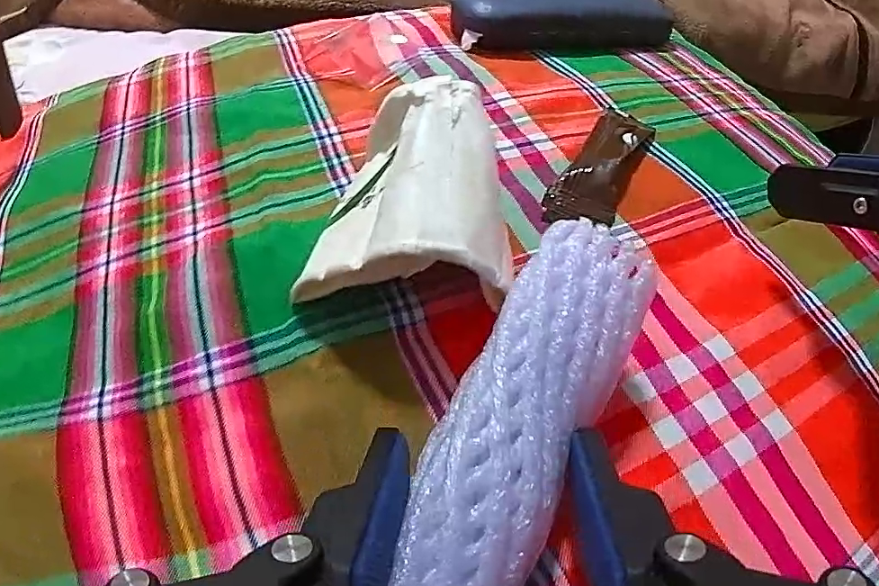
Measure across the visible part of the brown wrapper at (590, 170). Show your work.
Actual size ≈ 2.5 cm
Opposite edges: (570, 160), (627, 189)
Apparent size = √((627 − 570)² + (189 − 160)²) = 64 px
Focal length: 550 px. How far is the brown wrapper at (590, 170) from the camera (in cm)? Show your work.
Distance = focal length × actual size / apparent size = 550 × 2.5 / 64 = 21.5 cm
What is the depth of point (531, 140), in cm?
22.8
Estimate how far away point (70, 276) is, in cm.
15.6
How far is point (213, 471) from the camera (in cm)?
12.2
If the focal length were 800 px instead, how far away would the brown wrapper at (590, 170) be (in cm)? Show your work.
Distance = focal length × actual size / apparent size = 800 × 2.5 / 64 = 31.2 cm
